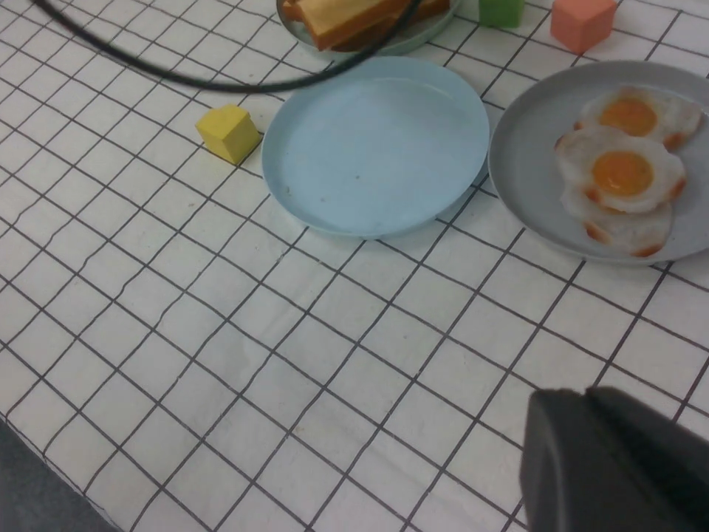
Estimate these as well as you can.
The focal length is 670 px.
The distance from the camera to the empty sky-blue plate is 22.0 inches.
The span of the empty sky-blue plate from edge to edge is 7.2 inches.
